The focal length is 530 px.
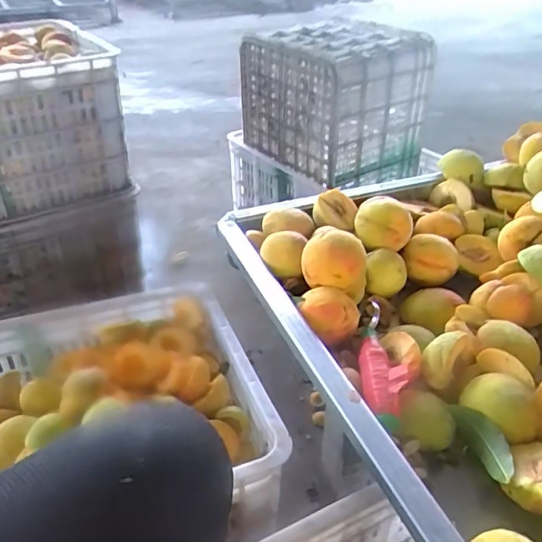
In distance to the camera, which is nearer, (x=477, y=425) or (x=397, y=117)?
(x=477, y=425)

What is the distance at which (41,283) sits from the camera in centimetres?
108.2

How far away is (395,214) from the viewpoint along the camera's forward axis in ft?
1.944

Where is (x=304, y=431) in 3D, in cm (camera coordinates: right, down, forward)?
(5.9, 28.7, 95.5)

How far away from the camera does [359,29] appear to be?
1.243 metres

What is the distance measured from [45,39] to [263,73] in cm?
46.8

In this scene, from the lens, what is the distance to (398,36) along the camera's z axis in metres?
1.186

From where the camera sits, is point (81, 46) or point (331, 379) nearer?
point (331, 379)

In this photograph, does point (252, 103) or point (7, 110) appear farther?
point (252, 103)

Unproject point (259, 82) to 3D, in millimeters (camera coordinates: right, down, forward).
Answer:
(-27, -444, 1258)

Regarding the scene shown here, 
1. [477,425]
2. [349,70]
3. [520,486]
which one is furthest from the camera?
[349,70]

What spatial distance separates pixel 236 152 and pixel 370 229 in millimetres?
878

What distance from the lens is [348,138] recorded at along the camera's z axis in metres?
1.133

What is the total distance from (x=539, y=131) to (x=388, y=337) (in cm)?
43.5

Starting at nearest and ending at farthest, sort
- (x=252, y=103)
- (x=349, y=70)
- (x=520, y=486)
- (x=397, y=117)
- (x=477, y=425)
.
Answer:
(x=520, y=486), (x=477, y=425), (x=349, y=70), (x=397, y=117), (x=252, y=103)

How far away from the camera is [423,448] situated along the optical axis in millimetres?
419

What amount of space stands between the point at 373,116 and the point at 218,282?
503 millimetres

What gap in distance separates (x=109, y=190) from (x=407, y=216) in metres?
0.705

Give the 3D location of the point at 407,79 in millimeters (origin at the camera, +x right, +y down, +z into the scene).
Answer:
(304, -425, 1181)

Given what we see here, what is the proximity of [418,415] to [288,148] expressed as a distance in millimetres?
932

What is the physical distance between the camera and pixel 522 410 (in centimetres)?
41.6

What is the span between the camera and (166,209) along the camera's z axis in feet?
5.611

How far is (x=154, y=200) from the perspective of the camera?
1735mm
